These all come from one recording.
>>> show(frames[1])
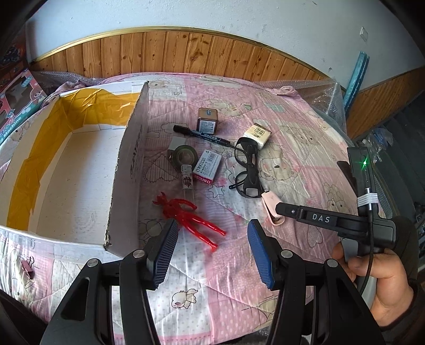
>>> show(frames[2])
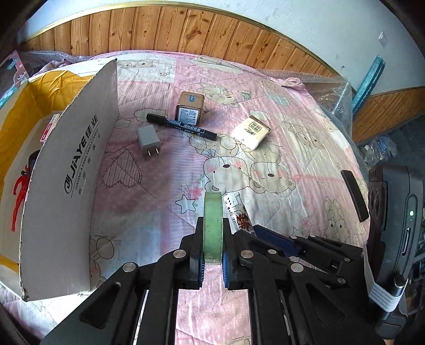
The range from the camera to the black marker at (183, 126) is 27.5 centimetres.
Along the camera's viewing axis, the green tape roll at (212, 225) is 9.3 centimetres out.
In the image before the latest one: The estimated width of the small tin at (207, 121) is 4.6 centimetres.
